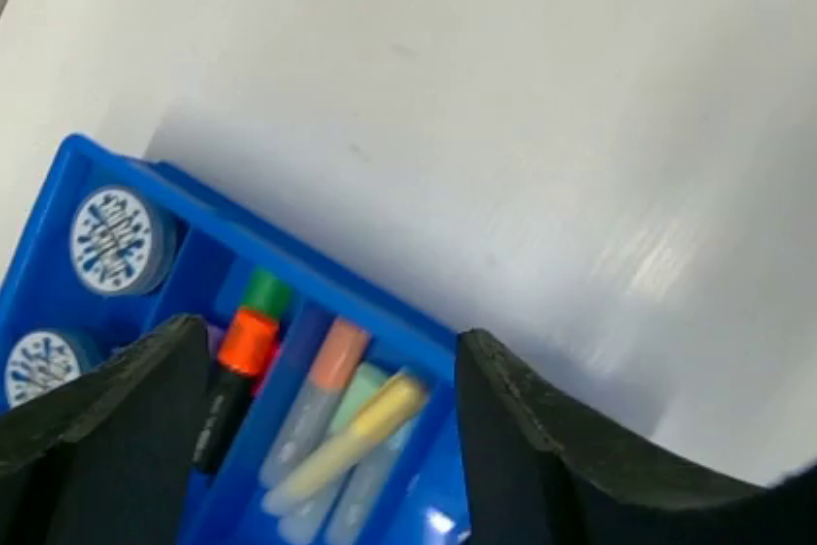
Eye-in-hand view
In a straight line, how far is the highlighter at pixel x=398, y=402 from the fingertips in cm? Digits only.
25.1
